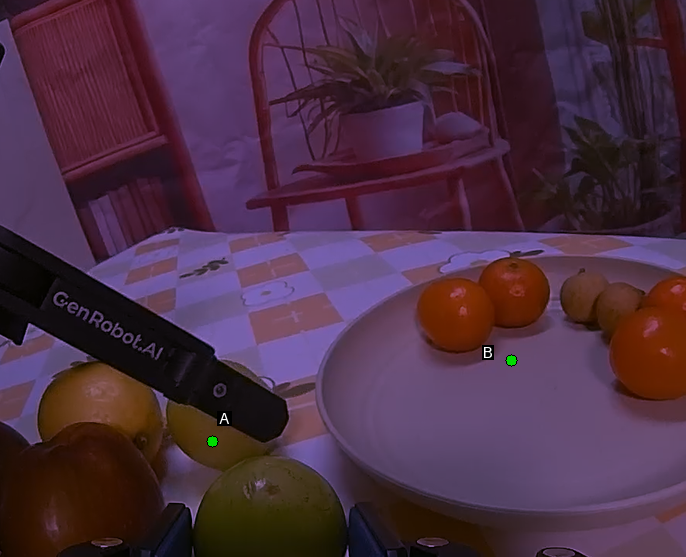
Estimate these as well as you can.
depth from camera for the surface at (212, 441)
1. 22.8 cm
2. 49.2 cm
1
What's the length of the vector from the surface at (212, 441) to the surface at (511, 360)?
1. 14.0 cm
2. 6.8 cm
1
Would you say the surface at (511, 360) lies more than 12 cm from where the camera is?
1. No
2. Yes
2
